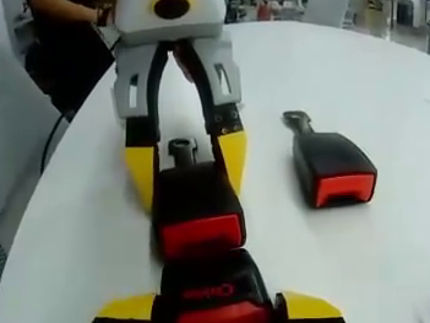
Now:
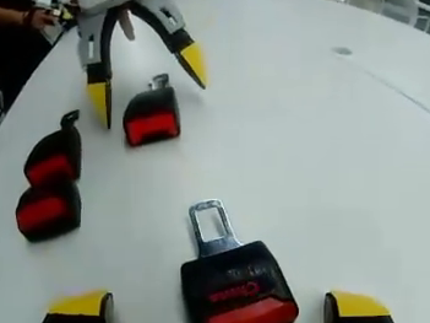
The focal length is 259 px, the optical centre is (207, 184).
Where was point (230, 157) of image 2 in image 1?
[424, 236]
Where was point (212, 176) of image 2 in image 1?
[417, 259]
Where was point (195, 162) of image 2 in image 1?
[395, 240]
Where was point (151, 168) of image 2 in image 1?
[347, 244]
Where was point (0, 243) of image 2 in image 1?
out of view
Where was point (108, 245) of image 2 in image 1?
out of view
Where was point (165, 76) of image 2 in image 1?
[302, 115]
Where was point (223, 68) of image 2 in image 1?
[359, 115]
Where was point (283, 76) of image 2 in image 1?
[421, 136]
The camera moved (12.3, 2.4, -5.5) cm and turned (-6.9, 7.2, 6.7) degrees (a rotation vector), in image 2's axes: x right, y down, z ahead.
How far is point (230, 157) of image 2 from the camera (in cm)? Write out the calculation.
Match in image 1: (424, 236)
Lens distortion: too large to triangulate
Depth ≈ 21.4 cm
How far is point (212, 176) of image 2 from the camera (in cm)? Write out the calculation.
Match in image 1: (417, 259)
Lens distortion: too large to triangulate
Depth ≈ 20.2 cm
